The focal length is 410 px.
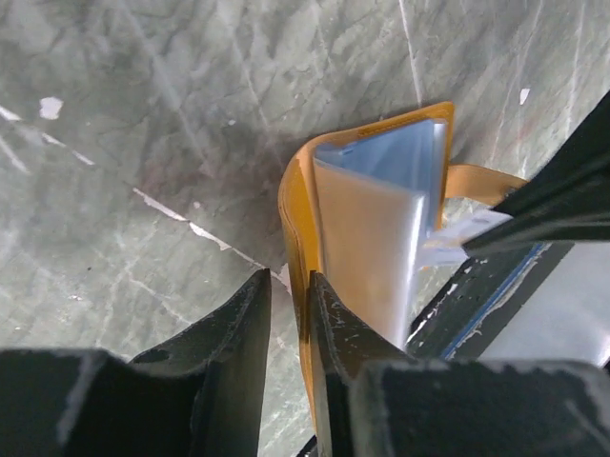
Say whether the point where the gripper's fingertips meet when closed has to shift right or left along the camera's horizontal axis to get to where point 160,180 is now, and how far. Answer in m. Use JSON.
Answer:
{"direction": "left", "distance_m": 0.050}

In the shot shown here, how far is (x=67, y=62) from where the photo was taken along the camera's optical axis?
0.126 meters

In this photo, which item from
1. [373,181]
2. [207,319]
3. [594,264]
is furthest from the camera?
[594,264]

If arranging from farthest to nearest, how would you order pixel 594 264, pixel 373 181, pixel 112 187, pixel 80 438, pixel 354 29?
pixel 594 264, pixel 373 181, pixel 354 29, pixel 112 187, pixel 80 438

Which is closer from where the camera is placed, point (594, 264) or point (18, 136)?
point (18, 136)

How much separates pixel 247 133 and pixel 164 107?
0.112 ft

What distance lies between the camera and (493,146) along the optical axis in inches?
9.94

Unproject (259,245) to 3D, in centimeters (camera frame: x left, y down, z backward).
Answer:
(2.1, 0.8, -19.6)

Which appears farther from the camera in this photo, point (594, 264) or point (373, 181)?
point (594, 264)

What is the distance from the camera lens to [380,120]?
19.8 cm

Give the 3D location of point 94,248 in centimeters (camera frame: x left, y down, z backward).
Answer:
(8.0, 0.7, -15.6)

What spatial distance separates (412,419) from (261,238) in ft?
0.548

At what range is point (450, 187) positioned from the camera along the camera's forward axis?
0.233 metres

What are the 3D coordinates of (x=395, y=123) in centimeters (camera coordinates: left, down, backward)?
(-4.4, -5.1, -20.1)

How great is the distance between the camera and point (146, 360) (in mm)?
72

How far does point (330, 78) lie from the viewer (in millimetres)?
174

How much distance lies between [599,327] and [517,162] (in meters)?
0.432

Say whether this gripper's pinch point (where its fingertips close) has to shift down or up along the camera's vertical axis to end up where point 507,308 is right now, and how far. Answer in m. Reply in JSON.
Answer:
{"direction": "down", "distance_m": 0.053}

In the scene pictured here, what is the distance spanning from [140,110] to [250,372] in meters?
0.097

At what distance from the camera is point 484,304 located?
1.124ft

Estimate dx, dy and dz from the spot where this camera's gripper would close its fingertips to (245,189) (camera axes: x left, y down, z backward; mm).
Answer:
(20, -35, -29)

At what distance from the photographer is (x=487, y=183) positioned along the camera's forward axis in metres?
0.219

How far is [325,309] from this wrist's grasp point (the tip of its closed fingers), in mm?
47

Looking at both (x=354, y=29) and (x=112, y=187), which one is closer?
(x=112, y=187)

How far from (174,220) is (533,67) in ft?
0.716

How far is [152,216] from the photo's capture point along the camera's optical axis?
16.2cm

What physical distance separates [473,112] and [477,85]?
0.050 ft
